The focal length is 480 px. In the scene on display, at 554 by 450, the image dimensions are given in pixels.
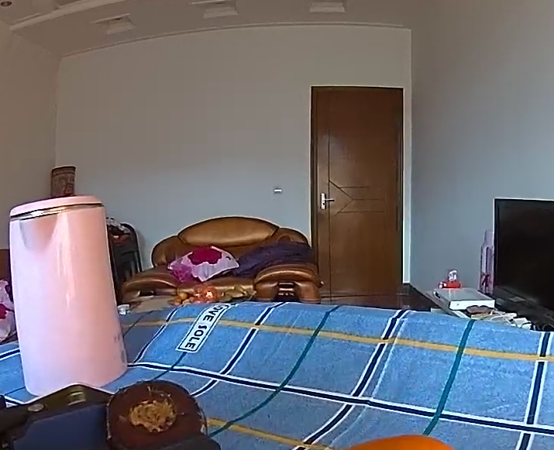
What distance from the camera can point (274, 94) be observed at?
4541 mm

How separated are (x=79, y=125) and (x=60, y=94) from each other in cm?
46.3

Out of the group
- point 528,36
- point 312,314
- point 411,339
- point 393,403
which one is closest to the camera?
point 393,403

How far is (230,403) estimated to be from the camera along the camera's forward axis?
42.6 centimetres

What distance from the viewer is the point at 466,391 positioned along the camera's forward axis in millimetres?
366

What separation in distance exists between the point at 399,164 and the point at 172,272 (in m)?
2.38

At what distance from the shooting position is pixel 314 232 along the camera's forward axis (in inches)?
180.92

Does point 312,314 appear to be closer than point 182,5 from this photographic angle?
Yes

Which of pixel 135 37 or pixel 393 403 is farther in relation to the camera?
pixel 135 37

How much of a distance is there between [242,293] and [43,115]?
2.95 m

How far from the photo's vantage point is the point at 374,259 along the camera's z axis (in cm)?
460.7

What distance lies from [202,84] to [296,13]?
109.1 centimetres

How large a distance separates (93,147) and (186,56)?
4.076ft

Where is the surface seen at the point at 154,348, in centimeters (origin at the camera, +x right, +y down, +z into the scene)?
(-16.0, 14.7, 58.3)

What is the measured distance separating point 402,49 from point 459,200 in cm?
210.5

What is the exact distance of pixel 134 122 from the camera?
4.55 metres

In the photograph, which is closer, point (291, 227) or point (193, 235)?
point (193, 235)

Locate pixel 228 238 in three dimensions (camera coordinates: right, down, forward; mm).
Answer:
(-415, 110, 4147)

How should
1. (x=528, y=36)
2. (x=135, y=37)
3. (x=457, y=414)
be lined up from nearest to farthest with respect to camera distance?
(x=457, y=414) → (x=528, y=36) → (x=135, y=37)

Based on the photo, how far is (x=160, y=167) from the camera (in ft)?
14.94

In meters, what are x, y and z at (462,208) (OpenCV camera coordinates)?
(1.243, -0.145, 3.098)

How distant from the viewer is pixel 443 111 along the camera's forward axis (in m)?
3.53

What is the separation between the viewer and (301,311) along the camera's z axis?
53.7cm
